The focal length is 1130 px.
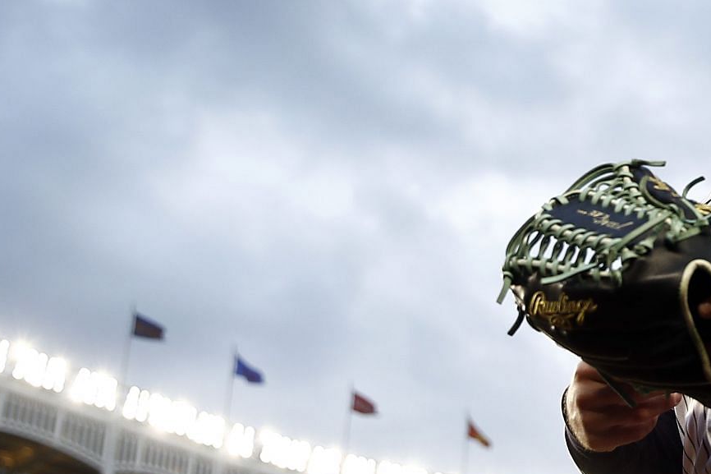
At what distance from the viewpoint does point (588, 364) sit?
170cm

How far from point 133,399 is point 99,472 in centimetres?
258

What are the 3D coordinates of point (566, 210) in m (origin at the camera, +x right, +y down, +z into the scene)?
(0.30, -0.04, 1.61)

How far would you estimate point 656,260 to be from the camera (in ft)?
4.69

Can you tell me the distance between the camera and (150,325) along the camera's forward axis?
1379 inches

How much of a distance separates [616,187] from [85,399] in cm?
3392

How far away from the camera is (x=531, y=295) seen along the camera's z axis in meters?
1.53

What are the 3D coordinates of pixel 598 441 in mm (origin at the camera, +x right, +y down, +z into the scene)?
(417, 351, 1887)

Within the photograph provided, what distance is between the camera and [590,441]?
1.90 metres

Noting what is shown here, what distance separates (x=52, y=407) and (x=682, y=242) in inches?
1317

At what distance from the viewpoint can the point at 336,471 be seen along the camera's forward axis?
124 feet

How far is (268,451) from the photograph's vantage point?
37366 mm

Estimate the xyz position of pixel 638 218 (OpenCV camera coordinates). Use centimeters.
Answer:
(38, -3, 150)

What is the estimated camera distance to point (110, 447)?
33.9 meters

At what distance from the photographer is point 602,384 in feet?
5.89
